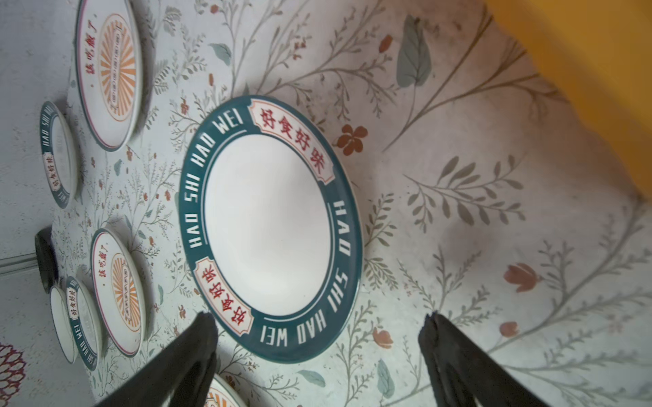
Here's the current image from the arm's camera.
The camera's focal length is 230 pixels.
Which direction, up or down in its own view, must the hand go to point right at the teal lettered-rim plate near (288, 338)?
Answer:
down
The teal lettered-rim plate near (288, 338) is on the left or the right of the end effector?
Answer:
left
